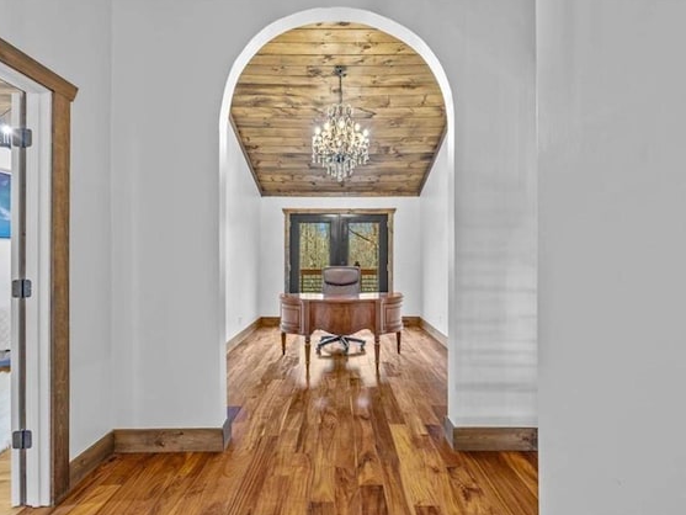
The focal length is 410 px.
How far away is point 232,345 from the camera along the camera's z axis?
541 centimetres

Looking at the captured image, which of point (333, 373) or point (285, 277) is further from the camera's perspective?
point (285, 277)

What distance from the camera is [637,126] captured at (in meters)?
0.62

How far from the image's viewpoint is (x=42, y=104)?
1946 mm

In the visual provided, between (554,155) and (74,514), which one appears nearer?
(554,155)

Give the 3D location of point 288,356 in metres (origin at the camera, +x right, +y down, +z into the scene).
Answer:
(-0.65, 1.19, 4.91)

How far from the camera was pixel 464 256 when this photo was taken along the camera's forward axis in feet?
8.28

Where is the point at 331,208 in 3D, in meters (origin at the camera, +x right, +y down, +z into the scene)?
(-0.20, -0.87, 7.36)

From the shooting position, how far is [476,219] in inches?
99.7

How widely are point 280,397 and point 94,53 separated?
2718mm

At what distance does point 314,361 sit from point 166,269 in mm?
2561

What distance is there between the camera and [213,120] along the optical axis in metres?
2.50

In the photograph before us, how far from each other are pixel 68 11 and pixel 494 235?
2.61 m

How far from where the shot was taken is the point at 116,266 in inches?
96.5

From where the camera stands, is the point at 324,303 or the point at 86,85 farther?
the point at 324,303

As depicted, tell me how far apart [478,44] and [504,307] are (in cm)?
163

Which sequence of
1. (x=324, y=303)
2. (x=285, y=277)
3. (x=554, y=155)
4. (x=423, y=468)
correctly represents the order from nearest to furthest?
1. (x=554, y=155)
2. (x=423, y=468)
3. (x=324, y=303)
4. (x=285, y=277)

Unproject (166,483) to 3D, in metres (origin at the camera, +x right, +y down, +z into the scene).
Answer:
(-0.91, 1.16, 2.10)

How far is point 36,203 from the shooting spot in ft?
6.38

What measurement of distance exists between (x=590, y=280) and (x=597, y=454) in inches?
12.1

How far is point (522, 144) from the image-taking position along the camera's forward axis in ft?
8.31

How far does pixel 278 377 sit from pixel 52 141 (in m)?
2.80

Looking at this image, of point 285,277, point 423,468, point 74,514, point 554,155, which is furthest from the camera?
point 285,277
